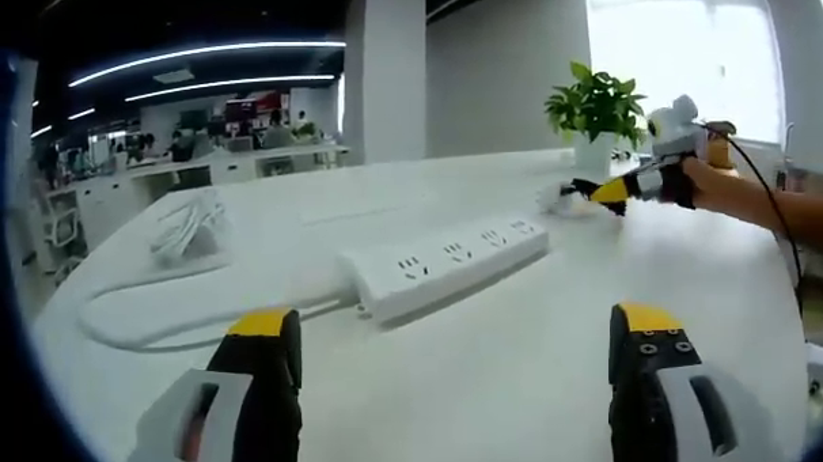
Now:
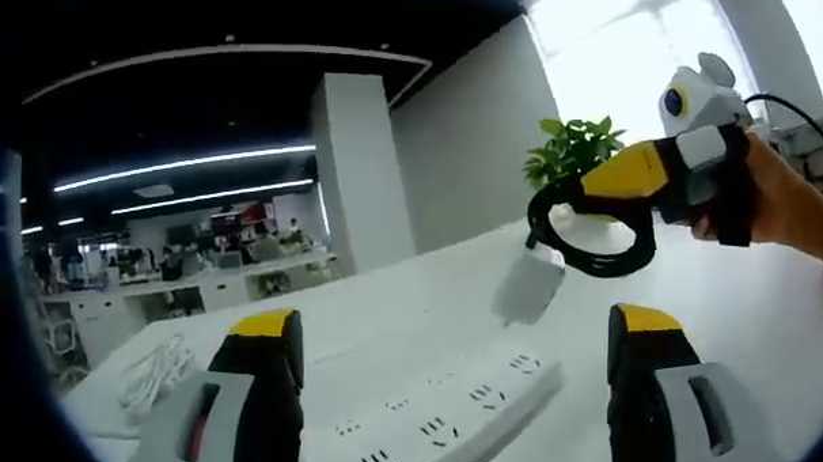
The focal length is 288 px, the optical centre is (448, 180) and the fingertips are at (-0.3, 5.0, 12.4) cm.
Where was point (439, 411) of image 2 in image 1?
[458, 239]
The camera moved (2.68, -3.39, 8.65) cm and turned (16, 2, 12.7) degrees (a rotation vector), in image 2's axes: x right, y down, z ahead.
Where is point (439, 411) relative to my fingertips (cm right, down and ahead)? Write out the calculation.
In image 1: (458, 239)
Lens distortion: too large to triangulate
Estimated depth ≈ 14.8 cm
Right of the camera ≈ -0.6 cm
Down from the camera ≈ 15.5 cm
From the fingertips = (right, down, depth) − fingertips = (-0.6, 15.5, 14.8) − (-0.3, 5.0, 12.4) = (-0.3, 10.5, 2.4) cm
Is that point where the fingertips would close? no
